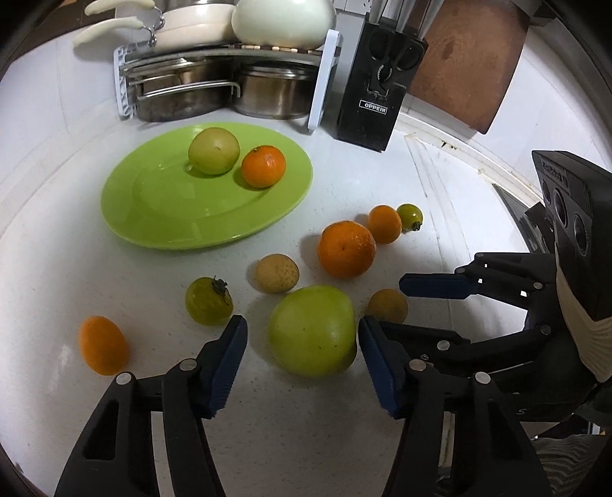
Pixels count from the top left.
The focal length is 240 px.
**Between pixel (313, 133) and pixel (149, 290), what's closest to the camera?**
Looks like pixel (149, 290).

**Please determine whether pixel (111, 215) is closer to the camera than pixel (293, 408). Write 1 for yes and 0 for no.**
0

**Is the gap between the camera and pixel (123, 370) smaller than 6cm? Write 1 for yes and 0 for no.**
0

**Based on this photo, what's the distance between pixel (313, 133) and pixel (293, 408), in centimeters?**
It comes to 35.2cm.

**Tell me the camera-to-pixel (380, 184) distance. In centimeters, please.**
26.9cm or so.

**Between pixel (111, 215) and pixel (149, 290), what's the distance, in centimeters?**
8.2cm

